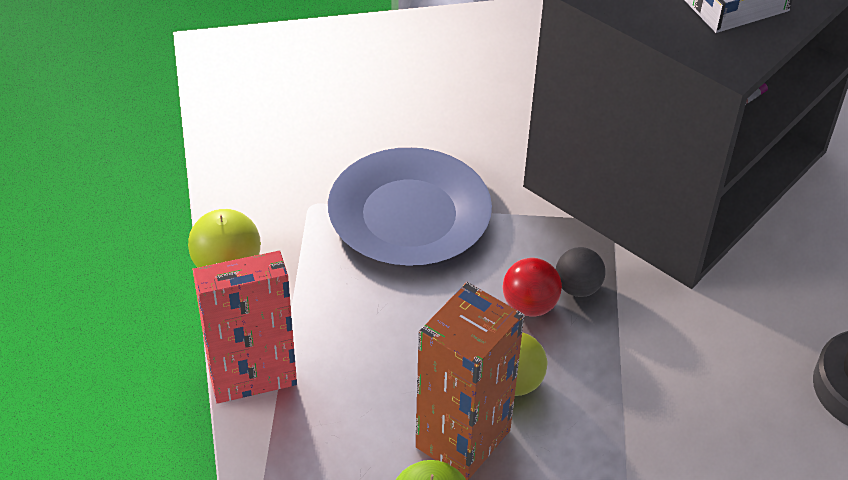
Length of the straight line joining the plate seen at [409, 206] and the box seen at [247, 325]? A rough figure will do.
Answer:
approximately 0.3 meters
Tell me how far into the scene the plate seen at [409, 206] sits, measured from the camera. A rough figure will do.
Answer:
approximately 1.6 meters
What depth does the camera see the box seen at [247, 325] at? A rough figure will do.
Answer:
approximately 1.3 meters
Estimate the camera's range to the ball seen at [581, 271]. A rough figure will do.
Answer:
approximately 1.5 meters
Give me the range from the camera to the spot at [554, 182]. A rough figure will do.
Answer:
approximately 1.6 meters
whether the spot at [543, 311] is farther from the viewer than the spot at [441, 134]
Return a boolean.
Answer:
false
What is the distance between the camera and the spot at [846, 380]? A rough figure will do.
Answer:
approximately 1.4 meters
